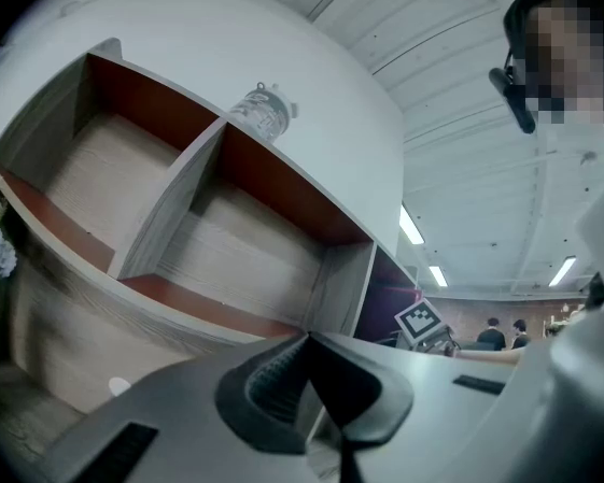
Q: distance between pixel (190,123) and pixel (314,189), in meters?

Approx. 0.202 meters

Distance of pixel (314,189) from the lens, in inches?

Approx. 8.9 inches

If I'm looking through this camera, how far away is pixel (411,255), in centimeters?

Approx. 313.1 centimeters

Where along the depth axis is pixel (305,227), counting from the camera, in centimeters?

Approx. 34.3 centimeters

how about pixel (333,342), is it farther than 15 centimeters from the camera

No

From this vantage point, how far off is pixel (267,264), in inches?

Approx. 12.0 inches

